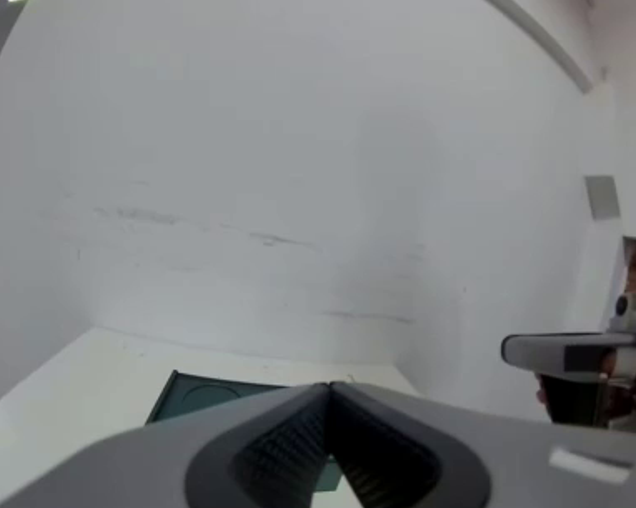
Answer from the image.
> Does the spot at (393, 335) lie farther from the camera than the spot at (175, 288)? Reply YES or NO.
YES
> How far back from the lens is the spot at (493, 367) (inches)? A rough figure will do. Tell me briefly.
31 inches, roughly.
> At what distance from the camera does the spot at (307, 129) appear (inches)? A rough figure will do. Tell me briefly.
The depth is 21 inches.
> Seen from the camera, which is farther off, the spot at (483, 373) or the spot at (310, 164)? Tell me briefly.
The spot at (483, 373) is more distant.
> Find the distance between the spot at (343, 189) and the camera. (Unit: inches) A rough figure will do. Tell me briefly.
The spot at (343, 189) sits about 22 inches away.
